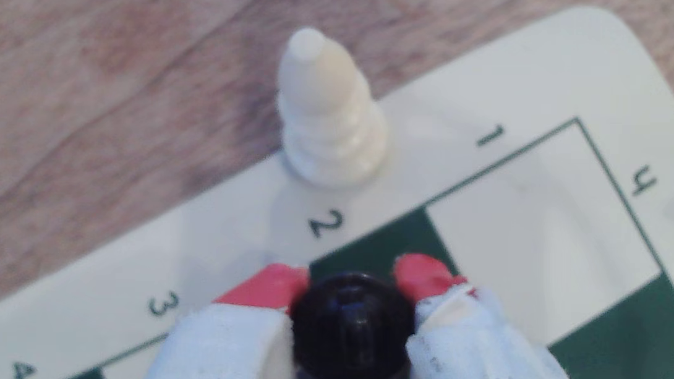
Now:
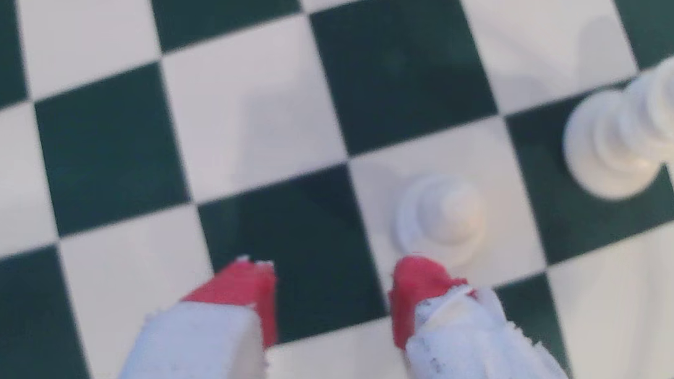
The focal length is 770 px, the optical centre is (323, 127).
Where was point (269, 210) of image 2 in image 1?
out of view
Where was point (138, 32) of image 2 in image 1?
out of view
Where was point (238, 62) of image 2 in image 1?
out of view
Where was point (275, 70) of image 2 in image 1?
out of view
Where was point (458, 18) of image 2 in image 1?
out of view
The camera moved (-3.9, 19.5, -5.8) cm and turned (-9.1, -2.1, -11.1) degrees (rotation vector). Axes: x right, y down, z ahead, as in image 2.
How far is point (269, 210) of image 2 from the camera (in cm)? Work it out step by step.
Same point in image 1: out of view, so can't triangulate
Depth by eye ≈ 17.2 cm
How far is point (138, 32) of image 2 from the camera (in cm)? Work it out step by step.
Same point in image 1: out of view, so can't triangulate
Depth by eye ≈ 18.4 cm
